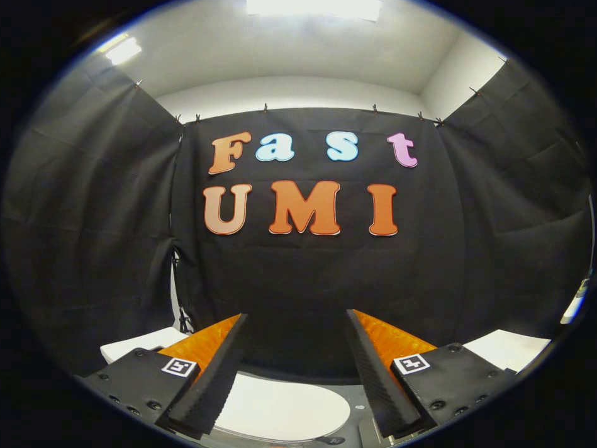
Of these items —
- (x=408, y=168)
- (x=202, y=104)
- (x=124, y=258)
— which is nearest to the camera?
(x=124, y=258)

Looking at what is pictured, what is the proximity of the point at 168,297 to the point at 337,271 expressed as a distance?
113.4cm

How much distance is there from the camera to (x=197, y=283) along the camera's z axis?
3.994 ft

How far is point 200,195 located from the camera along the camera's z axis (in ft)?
4.101

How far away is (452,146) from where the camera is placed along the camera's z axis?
1066mm

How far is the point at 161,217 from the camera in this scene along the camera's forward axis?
3.839 feet

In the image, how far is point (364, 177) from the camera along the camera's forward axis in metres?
1.130

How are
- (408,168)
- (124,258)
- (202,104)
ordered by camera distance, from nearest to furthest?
(124,258)
(408,168)
(202,104)

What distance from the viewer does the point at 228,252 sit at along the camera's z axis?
115.1 centimetres

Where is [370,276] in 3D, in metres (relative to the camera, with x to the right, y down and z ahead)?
(0.392, 0.324, 1.035)

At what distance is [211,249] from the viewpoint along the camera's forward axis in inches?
46.47

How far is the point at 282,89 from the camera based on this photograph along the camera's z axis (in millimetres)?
1618

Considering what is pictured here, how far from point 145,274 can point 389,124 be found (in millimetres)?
1969

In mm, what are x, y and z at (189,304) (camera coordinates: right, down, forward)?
(-785, 648, 1219)

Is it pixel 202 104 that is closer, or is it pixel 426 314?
pixel 426 314

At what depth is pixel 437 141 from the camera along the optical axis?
1.117m

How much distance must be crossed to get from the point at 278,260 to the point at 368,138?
1.040 metres

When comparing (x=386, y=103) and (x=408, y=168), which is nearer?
(x=408, y=168)

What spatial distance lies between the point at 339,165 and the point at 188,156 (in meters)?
1.078

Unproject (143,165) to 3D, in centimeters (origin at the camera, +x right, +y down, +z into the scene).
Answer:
(-99.2, -44.6, 100.1)

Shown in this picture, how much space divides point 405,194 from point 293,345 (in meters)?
1.233

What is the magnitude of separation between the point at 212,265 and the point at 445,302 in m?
1.454

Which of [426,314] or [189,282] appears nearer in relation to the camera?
[426,314]
